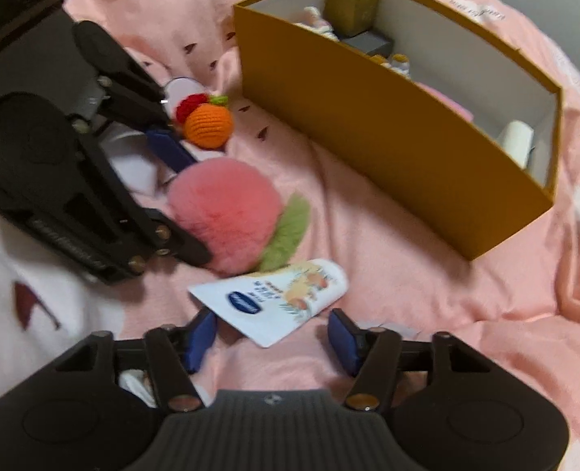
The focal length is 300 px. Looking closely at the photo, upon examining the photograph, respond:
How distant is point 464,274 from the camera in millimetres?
216

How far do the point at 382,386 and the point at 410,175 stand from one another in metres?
0.189

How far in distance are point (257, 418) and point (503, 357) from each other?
0.679 feet

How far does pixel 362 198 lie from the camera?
0.797 feet

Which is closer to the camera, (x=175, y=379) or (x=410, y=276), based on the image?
(x=175, y=379)

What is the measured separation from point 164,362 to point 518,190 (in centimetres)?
20.6

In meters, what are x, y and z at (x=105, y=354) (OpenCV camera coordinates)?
(-0.050, 0.032, 0.066)

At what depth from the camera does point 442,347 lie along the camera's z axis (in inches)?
2.98

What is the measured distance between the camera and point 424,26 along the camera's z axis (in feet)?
0.886

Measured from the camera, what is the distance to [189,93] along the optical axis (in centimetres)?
26.6

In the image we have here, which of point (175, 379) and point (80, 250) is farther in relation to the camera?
point (80, 250)

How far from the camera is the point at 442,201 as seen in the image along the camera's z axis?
20.9 centimetres

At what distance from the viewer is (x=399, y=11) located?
0.280m

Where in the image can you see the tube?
[276,303]

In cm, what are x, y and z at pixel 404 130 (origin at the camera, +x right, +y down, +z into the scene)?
(8.1, -7.4, 19.3)

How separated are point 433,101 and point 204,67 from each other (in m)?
0.238

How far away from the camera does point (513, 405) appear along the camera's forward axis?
1.77 inches

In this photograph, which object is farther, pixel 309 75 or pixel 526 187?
pixel 309 75
